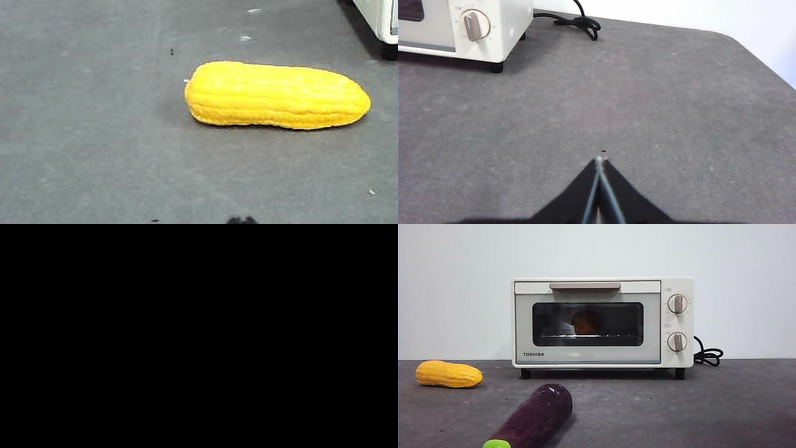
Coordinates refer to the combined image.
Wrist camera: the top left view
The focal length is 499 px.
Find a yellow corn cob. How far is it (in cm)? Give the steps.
Location: (277, 94)
Opposite edges: (184, 90), (370, 101)
Apparent size = sqrt((370 - 184)^2 + (101 - 90)^2) = 186 px
Physical size: about 13.6 cm
Depth = focal length * physical size / apparent size = 499 * 13.6 / 186 = 36.5 cm
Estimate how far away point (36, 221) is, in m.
0.32
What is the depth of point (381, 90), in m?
0.40
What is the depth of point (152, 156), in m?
0.36
